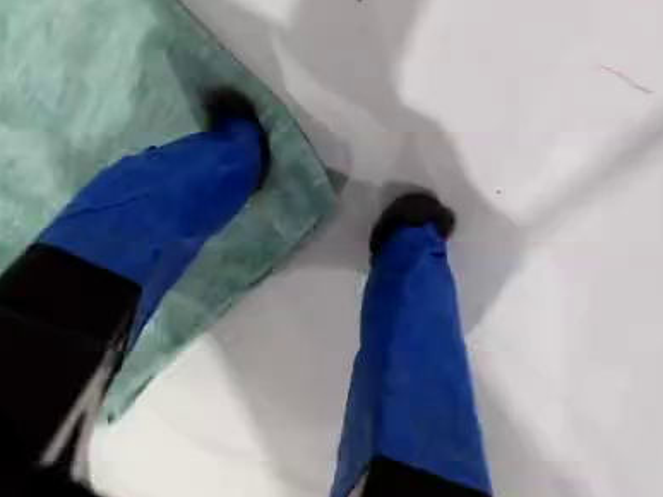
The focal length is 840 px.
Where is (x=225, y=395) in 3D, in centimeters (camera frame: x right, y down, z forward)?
(-3.1, 4.3, 24.6)

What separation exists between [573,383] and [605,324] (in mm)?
19

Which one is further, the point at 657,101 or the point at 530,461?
the point at 530,461

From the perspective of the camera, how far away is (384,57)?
0.561 ft

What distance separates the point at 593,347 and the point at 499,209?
4.0cm

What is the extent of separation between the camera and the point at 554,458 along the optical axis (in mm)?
210

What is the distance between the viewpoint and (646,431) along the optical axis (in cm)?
19.6

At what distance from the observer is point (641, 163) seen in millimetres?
163

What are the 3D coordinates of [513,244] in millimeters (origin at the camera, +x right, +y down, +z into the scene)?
(40, -1, 182)

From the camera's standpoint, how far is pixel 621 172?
16.5 centimetres

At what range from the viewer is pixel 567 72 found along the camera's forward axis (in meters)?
0.159

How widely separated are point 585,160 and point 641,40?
2.5cm

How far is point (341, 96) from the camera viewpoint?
0.179 metres

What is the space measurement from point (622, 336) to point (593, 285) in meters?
0.015

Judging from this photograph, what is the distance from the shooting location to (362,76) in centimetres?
17.5

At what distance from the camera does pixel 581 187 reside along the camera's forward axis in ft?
0.556

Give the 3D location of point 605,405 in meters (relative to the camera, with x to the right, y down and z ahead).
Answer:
(0.065, 0.037, 0.196)
